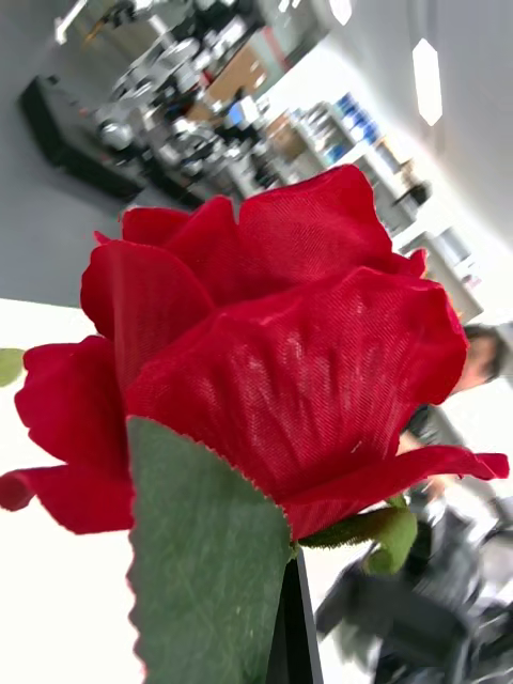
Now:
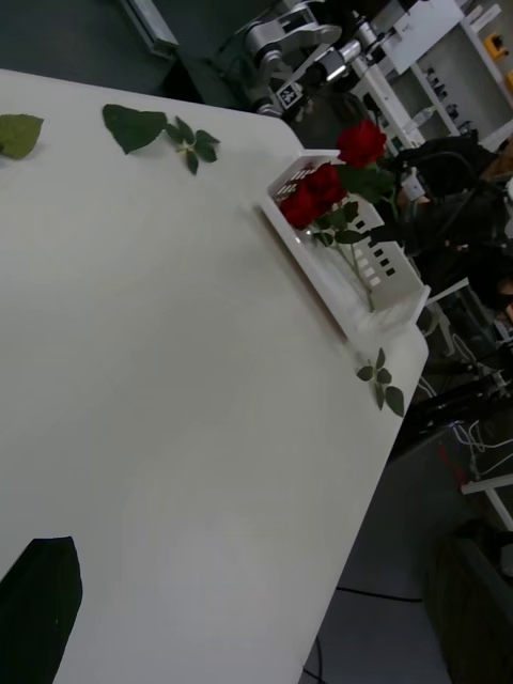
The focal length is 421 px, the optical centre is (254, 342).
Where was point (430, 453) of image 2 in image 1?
out of view
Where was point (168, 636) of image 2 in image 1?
out of view
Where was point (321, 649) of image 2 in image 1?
out of view
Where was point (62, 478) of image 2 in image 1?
out of view
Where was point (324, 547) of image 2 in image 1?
out of view
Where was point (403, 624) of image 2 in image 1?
out of view
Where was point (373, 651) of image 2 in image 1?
out of view
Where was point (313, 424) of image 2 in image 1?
out of view
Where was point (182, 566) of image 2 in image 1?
out of view
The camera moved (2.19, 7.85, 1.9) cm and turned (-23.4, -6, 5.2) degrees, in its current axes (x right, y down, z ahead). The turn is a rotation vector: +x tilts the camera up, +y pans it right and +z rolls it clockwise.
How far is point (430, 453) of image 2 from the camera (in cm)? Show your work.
In image 1: out of view, so can't triangulate
Estimated depth ~ 271.7 cm
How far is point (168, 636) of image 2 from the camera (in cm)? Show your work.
In image 1: out of view, so can't triangulate
Estimated depth ~ 34.0 cm
